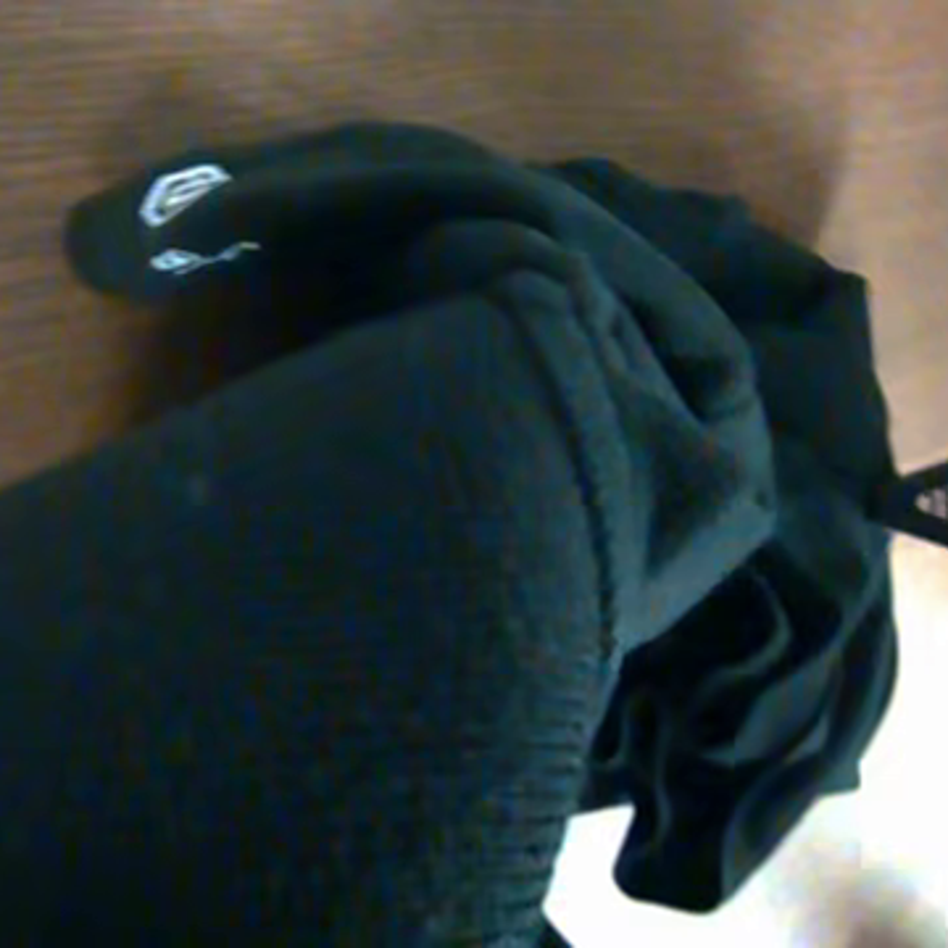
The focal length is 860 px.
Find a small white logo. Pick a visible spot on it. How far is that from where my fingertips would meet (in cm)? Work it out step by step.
Where the fingertips would meet: at (391, 777), depth ≈ 9.5 cm
Small white logo: at (183, 185), depth ≈ 20.1 cm
Ahead = object depth − fingertip depth = 20.1 − 9.5 = 10.6 cm
Right of the fingertips ≈ -5.0 cm
Down from the fingertips ≈ -10.2 cm
Distance = √(ahead² + right² + down²) = √(10.6² + (-5.0)² + (-10.2)²) = 15.5 cm
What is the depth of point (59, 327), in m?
0.206
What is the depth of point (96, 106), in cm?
20.4
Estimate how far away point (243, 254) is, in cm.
21.7
